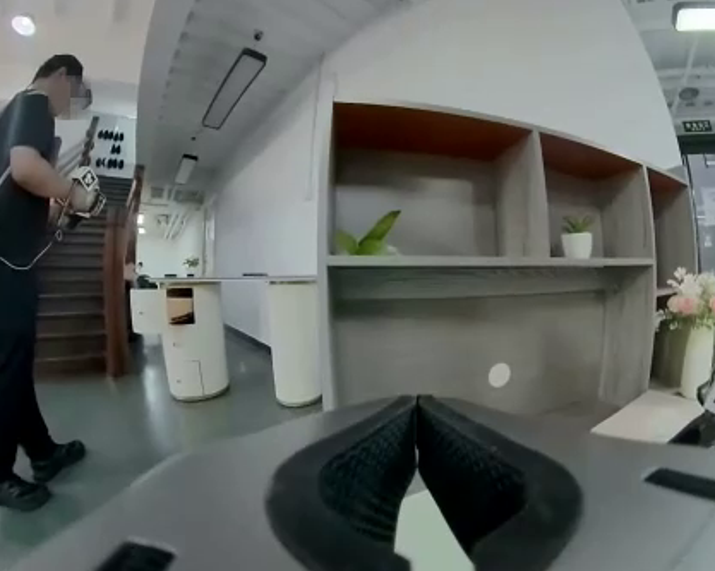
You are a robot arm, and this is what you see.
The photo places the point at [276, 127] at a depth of 2.33 metres.
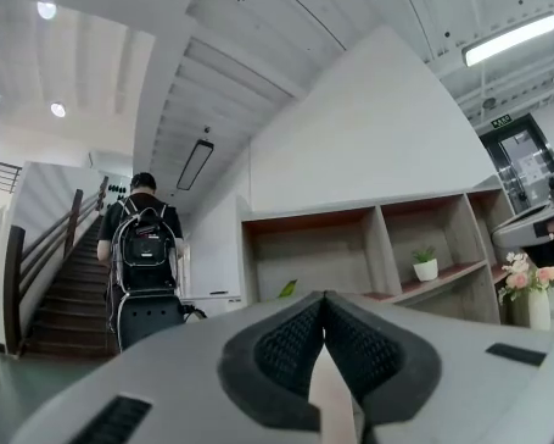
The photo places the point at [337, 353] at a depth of 0.09 metres.
